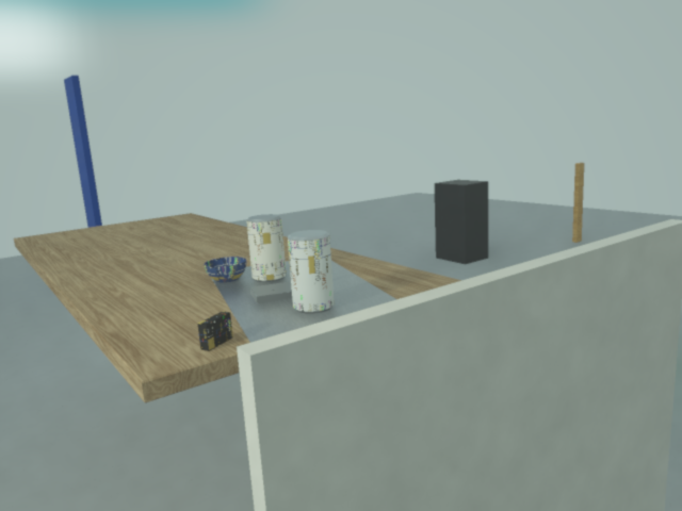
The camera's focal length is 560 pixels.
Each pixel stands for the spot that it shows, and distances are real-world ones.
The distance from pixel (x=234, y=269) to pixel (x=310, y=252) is 27.2 cm.
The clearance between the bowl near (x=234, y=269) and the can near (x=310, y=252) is 20.1 cm.
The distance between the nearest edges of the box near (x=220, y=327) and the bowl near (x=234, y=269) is 27.9 cm.
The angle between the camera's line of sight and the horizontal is 13°.
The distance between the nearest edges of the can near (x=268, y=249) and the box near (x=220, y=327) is 27.5 cm.
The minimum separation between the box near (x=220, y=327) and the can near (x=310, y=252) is 12.5 cm.
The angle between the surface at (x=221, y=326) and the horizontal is 90°.
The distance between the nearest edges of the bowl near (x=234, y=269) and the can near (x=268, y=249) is 1.1 cm.
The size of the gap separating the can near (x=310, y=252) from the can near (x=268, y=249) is 15.5 cm.
